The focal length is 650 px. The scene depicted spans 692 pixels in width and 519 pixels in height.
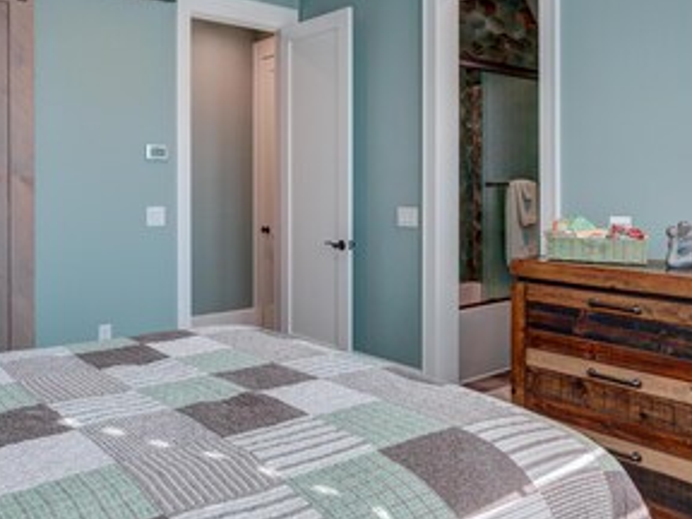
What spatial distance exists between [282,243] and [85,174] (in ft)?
4.60

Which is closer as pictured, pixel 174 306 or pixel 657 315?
pixel 657 315

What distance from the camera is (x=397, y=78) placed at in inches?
150

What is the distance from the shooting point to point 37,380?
153 cm

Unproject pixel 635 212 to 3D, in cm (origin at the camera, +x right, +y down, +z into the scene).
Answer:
(122, -21, 278)

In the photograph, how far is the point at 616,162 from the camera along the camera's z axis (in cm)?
283

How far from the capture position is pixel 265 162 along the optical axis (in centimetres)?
556

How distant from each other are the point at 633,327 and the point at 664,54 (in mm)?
1177

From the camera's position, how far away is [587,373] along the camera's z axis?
243 cm

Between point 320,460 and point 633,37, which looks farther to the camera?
point 633,37

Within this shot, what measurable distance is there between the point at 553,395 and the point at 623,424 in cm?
27

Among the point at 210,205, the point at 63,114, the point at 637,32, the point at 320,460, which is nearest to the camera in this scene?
the point at 320,460

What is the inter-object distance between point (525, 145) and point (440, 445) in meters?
3.95

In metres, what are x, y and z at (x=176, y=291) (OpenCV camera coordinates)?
(-1.05, 0.18, 4.04)

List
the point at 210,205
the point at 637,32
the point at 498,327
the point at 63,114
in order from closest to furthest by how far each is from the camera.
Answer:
the point at 637,32, the point at 63,114, the point at 498,327, the point at 210,205

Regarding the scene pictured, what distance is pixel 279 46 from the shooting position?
4.39m

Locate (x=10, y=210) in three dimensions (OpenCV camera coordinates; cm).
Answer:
(-176, -27, 338)

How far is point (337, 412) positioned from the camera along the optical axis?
53.0 inches

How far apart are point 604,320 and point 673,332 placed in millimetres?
238

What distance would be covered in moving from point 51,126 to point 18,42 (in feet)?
1.53

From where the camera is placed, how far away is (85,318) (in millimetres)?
3715

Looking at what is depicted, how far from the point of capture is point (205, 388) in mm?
1497

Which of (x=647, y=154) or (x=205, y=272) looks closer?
(x=647, y=154)
